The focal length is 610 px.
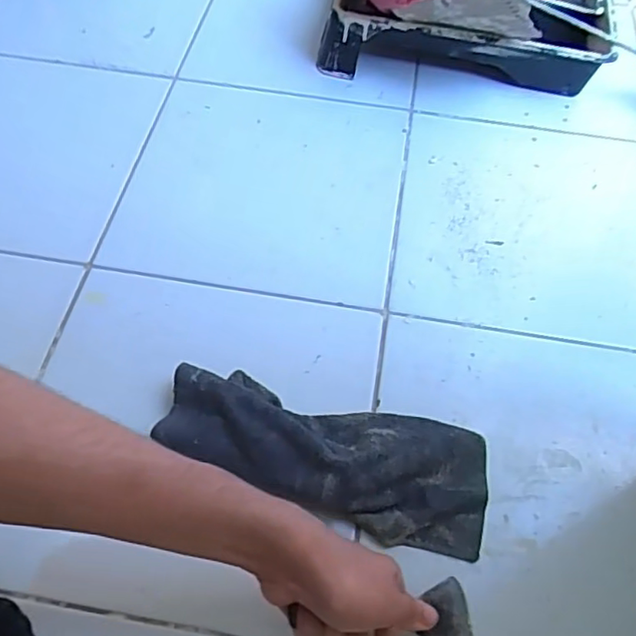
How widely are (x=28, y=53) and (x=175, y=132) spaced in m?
0.240

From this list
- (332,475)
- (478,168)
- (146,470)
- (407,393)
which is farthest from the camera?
(478,168)

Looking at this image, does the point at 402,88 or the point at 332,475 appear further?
the point at 402,88

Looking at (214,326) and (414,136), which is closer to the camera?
(214,326)

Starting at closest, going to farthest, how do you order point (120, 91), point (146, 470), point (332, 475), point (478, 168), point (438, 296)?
1. point (146, 470)
2. point (332, 475)
3. point (438, 296)
4. point (478, 168)
5. point (120, 91)

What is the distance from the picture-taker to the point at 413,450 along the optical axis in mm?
485

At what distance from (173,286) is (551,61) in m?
0.513

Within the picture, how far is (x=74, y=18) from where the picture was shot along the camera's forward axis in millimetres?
896

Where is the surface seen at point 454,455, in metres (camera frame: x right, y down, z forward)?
(0.114, 0.115, 0.508)

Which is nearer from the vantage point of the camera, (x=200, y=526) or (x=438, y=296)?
(x=200, y=526)

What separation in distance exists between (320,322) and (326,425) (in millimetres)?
109

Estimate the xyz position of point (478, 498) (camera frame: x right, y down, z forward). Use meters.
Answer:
(0.130, 0.146, 0.495)

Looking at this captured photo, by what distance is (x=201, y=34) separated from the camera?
801 mm

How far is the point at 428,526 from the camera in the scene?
0.477 meters

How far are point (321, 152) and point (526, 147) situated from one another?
242 mm

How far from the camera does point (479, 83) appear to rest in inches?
30.52

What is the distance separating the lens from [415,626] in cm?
41.4

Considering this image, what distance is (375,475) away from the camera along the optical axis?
18.45 inches

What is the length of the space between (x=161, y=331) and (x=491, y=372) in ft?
1.012

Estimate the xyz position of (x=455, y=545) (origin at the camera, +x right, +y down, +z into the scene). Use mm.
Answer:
(107, 177, 475)

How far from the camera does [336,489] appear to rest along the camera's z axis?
18.32 inches

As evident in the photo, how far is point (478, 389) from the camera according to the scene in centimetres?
55.2

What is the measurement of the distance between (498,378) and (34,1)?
35.09 inches
